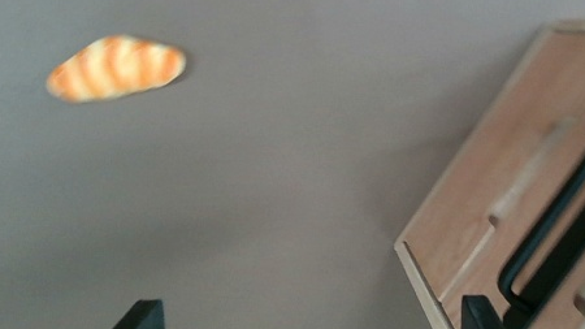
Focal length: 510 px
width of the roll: 2.5 in
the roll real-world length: 5.6 in
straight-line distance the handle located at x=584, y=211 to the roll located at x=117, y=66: 18.3 in
